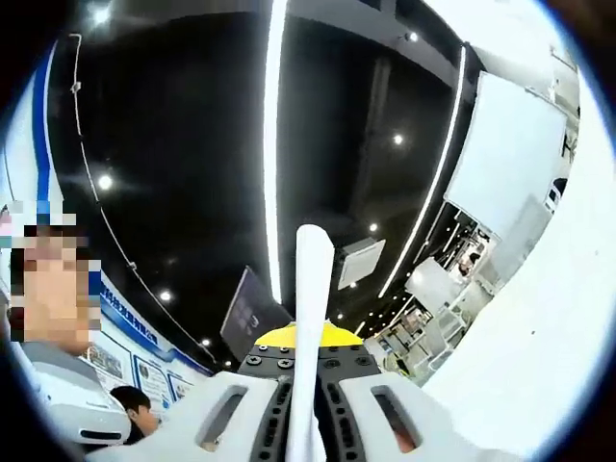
[request] How far from the camera would you say the surface at (x=383, y=133) is?
[reply] 8.0 feet.
[request] What's the length of the vector from the surface at (x=179, y=125) to the surface at (x=406, y=150)?
[reply] 10.2 feet.
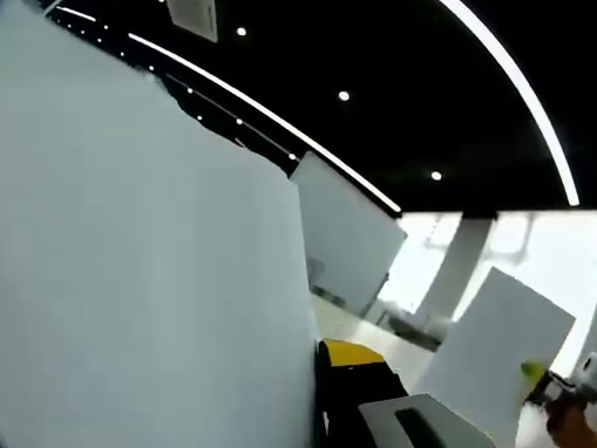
[request] How far from the camera would you say the surface at (x=311, y=177) is?
[reply] 4.3 feet.
[request] What's the length of the vector from the surface at (x=433, y=219) to the surface at (x=236, y=88)?
[reply] 13.6 feet.
